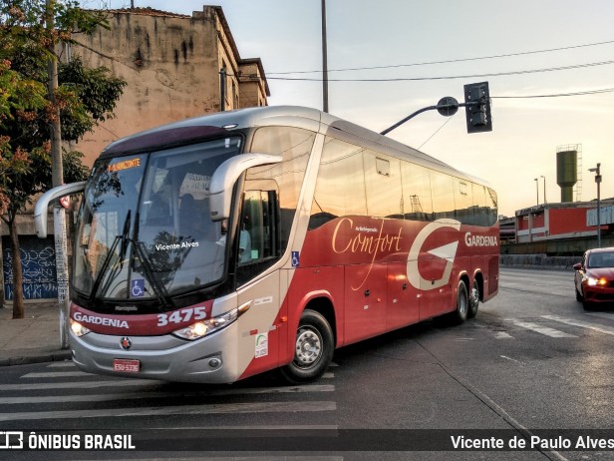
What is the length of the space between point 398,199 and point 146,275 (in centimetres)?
531

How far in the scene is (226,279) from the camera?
19.1ft

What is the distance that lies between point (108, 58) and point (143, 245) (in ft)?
62.8

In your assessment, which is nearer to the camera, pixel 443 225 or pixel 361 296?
pixel 361 296

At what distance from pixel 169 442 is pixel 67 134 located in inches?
474

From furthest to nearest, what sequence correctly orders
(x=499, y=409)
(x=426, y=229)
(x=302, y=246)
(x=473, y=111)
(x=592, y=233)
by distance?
(x=592, y=233) → (x=473, y=111) → (x=426, y=229) → (x=302, y=246) → (x=499, y=409)

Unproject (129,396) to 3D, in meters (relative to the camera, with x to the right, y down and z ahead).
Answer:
(-2.24, 2.09, 6.98)

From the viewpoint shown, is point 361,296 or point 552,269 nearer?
point 361,296

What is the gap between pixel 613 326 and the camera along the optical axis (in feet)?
37.7

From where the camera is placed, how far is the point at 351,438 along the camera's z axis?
5.02 meters

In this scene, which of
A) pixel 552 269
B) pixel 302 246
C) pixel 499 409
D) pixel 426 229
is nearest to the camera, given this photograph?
pixel 499 409

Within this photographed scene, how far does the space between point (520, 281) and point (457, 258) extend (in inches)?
625

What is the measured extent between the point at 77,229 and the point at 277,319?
271cm

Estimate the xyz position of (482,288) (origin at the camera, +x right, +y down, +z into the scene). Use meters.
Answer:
(4.65, 1.54, 14.71)

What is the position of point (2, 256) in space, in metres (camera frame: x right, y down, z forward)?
(-10.27, 0.89, 18.68)

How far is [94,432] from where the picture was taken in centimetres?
545

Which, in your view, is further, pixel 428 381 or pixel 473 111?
pixel 473 111

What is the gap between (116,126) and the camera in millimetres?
22133

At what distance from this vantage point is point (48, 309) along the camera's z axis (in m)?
17.4

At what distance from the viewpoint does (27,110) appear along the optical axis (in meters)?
12.6

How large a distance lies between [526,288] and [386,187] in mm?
15243

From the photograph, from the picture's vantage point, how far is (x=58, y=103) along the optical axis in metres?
11.0

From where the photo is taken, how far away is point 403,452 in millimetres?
4650
